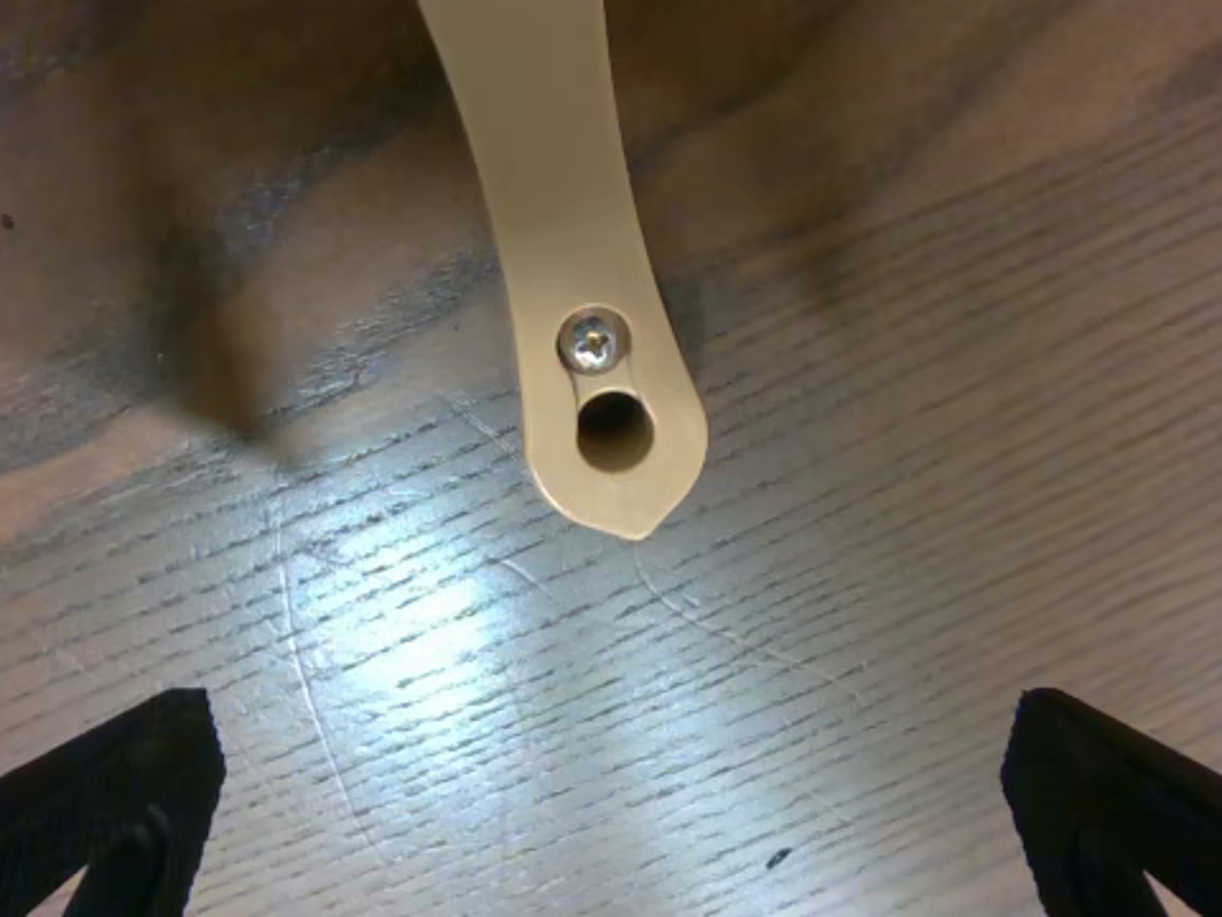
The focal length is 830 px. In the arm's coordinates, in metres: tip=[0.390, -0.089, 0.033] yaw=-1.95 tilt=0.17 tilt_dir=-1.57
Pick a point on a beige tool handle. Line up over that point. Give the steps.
Beige tool handle: at (617, 434)
Spot straight below the gripper: (564, 573)
Error right in the image ≈ 0.006 m
Error up in the image ≈ 0.028 m
Image right, in the arm's axes = (cos(yaw), sin(yaw)) = (cos(-1.95), sin(-1.95)) = (-0.370, -0.929)
Image up, in the arm's axes = (-sin(yaw), cos(yaw)) = (0.929, -0.370)
Move = error right · image right + error up · image up = 0.006 · (-0.370, -0.929) + 0.028 · (0.929, -0.370) = (0.024, -0.016) m
New position = tip + move = (0.390, -0.089) + (0.024, -0.016) = (0.414, -0.105) m
Length of the move = √(0.024² + (-0.016)²) = 0.029 m
Lined up before moving (within 0.02 m)? 0.029 ≥ 0.02, so no
